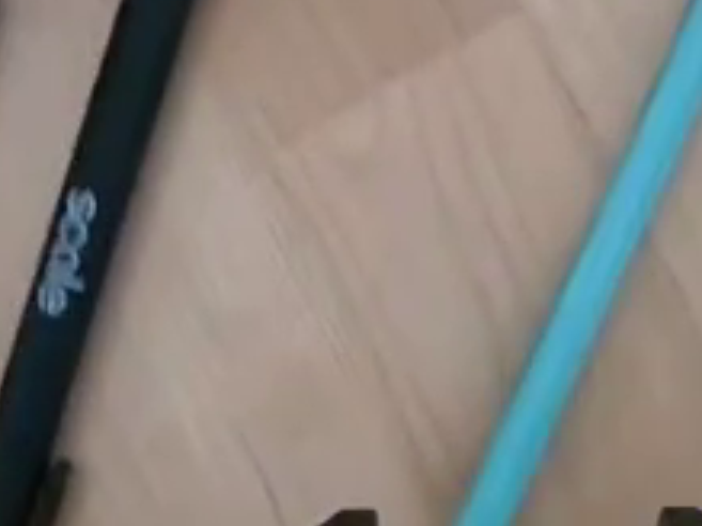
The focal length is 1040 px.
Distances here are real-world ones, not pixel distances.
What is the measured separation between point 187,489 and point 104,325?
0.03 metres

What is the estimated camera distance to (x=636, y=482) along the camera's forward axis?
14.1 centimetres

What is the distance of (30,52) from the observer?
0.562ft

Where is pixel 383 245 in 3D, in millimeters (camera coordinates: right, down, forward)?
(5, -2, 154)

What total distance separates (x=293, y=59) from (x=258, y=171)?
0.057ft

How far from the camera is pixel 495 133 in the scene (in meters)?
0.15

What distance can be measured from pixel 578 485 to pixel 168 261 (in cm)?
7.0

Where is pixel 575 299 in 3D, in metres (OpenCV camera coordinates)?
(0.031, 0.005, 0.142)

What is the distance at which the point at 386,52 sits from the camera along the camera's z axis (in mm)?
157

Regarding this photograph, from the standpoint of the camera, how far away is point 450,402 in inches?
5.86

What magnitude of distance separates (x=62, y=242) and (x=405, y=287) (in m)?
0.05

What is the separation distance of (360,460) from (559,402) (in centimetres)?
3.1

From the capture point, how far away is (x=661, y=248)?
0.14 m

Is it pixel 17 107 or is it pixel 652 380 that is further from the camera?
pixel 17 107

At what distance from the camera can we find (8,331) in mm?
168

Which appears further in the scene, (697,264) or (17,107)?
(17,107)

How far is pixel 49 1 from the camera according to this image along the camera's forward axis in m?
0.17

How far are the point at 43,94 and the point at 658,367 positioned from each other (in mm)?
103

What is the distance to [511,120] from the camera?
151 millimetres

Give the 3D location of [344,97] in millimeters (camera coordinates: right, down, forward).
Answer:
(-1, -24, 158)
